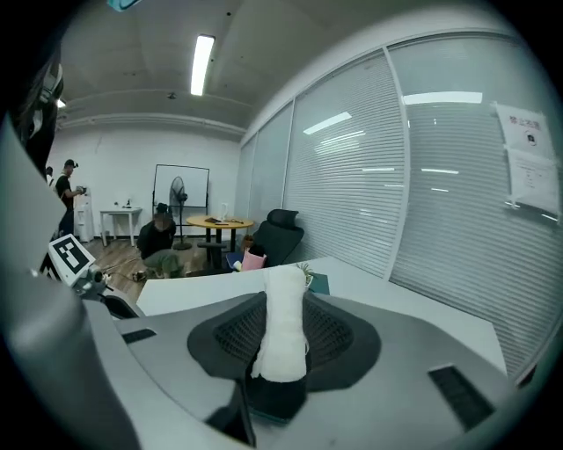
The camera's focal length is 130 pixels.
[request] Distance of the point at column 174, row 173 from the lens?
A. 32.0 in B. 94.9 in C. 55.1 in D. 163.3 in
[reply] B. 94.9 in
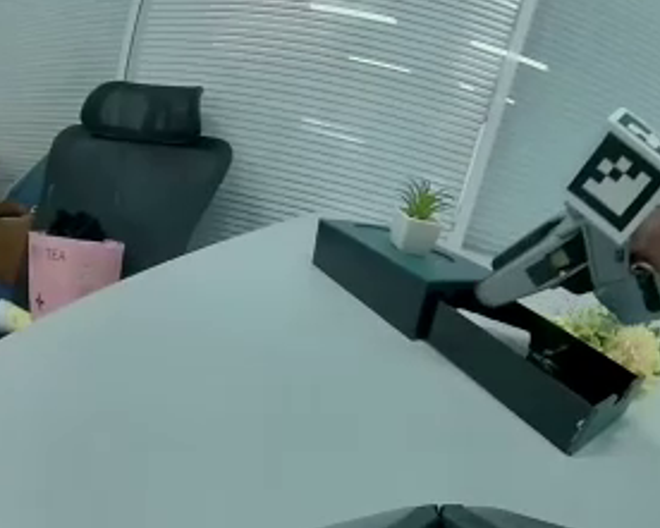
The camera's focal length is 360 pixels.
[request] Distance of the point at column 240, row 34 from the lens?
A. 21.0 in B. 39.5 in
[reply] B. 39.5 in
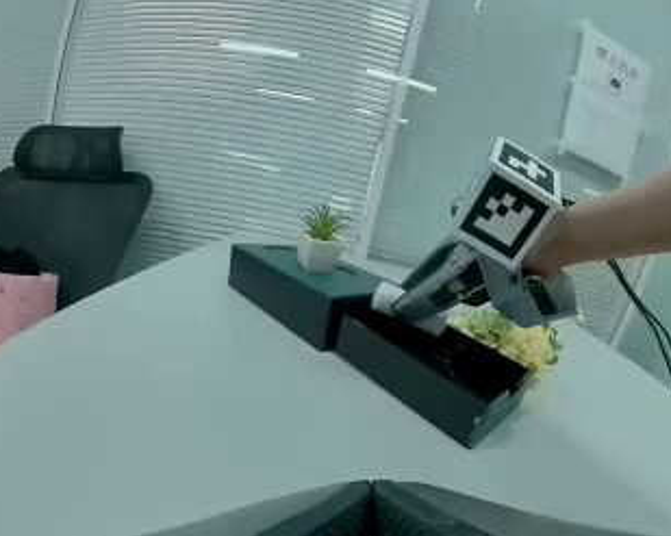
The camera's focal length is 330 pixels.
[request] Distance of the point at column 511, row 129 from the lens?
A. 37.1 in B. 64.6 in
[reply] A. 37.1 in
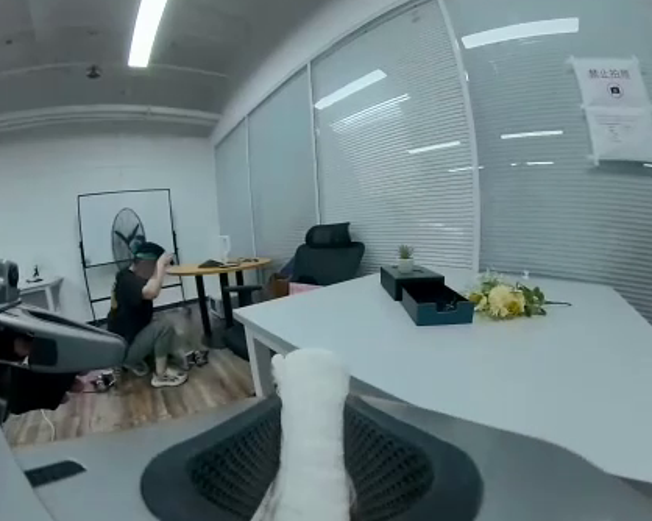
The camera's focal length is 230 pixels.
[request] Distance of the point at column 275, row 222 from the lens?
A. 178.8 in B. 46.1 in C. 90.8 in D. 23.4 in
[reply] C. 90.8 in
